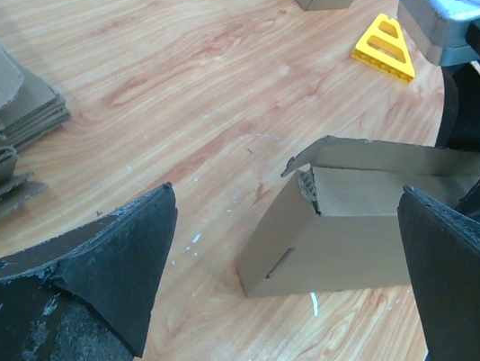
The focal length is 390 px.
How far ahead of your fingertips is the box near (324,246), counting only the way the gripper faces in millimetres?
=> 24 millimetres
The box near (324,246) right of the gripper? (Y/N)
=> Y
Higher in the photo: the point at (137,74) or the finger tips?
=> the point at (137,74)
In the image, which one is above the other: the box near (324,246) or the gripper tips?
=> the gripper tips
